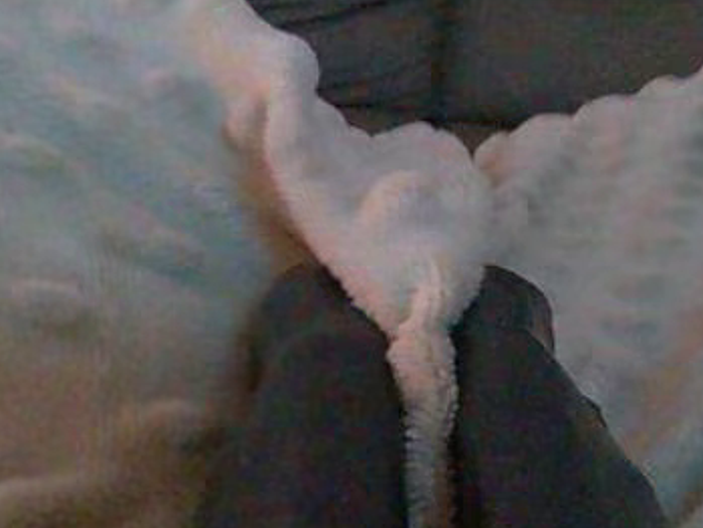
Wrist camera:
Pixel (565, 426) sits 7 centimetres from the camera.
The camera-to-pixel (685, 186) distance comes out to 15 centimetres.
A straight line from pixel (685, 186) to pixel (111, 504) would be 12 centimetres long.
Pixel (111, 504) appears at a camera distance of 7 centimetres.
